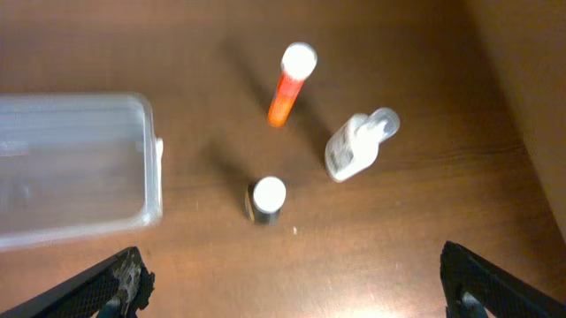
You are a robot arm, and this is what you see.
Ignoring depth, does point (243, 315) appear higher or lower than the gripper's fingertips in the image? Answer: lower
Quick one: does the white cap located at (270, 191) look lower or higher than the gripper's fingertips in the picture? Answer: higher
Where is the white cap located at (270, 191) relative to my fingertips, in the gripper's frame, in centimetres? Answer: 1.1 to the left; 7.3 down; 16.6 forward
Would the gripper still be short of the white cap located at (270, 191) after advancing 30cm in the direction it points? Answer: nope
